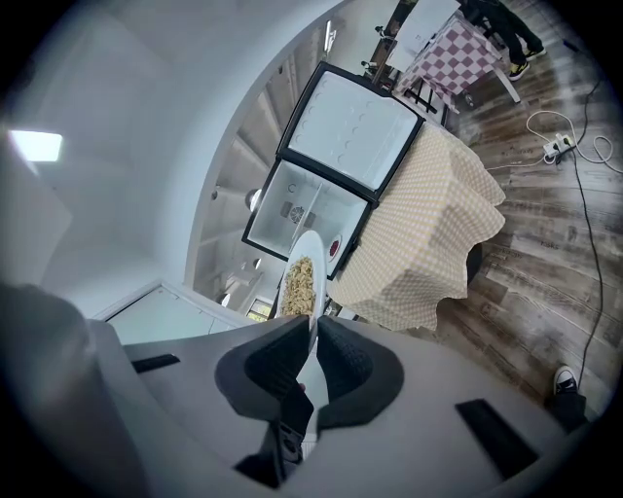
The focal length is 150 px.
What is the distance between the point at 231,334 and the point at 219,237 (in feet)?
15.106

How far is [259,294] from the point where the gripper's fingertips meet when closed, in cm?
506.8

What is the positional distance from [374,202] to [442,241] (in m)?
0.338

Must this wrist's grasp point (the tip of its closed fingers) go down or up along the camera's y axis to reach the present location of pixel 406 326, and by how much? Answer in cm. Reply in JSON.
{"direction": "down", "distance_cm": 28.3}

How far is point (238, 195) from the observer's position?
13.379 feet

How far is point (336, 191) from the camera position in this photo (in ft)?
2.144

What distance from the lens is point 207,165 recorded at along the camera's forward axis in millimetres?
1221

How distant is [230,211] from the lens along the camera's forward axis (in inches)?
152.57

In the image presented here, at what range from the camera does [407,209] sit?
0.402 metres

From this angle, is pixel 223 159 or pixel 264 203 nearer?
pixel 264 203

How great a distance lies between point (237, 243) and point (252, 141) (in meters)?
3.083

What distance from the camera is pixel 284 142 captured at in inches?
19.21

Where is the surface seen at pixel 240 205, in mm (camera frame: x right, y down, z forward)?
(-2205, -1243, 4173)

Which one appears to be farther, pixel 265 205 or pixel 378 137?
pixel 265 205

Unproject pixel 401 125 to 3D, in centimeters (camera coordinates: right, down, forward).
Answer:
(32.7, -44.4, 40.3)

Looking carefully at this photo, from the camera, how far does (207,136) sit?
114.2 centimetres

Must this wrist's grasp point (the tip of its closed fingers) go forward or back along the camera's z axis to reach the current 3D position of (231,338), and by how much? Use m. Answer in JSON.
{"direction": "back", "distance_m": 0.044}

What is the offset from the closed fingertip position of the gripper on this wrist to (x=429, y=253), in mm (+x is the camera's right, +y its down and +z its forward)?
(291, -35, 195)

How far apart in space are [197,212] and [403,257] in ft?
6.034

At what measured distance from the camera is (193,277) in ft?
5.377

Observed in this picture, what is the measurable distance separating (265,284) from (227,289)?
1.262 m

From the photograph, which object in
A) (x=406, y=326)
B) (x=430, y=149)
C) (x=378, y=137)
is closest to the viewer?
(x=430, y=149)

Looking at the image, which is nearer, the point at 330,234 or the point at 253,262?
the point at 330,234

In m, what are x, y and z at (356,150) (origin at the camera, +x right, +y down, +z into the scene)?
(0.166, -0.362, 0.485)

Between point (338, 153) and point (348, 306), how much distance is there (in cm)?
59.9

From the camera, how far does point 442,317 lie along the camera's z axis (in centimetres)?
61.8

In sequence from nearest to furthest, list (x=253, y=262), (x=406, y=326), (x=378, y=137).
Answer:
(x=378, y=137) < (x=406, y=326) < (x=253, y=262)
